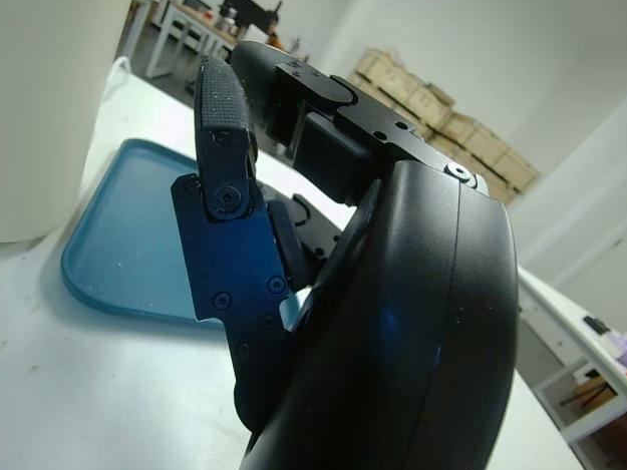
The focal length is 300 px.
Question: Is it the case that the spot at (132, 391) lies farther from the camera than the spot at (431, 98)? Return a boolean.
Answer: false

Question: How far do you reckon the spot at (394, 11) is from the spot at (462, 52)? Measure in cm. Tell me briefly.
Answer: Measured point to point, the spot at (394, 11) and the spot at (462, 52) are 82 centimetres apart.

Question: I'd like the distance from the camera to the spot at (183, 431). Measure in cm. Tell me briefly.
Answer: The range from the camera to the spot at (183, 431) is 15 centimetres.

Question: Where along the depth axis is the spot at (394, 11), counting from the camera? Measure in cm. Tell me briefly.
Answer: Looking through the camera, the spot at (394, 11) is about 306 centimetres away.

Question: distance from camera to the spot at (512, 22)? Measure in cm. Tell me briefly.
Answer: The spot at (512, 22) sits 297 centimetres from the camera.

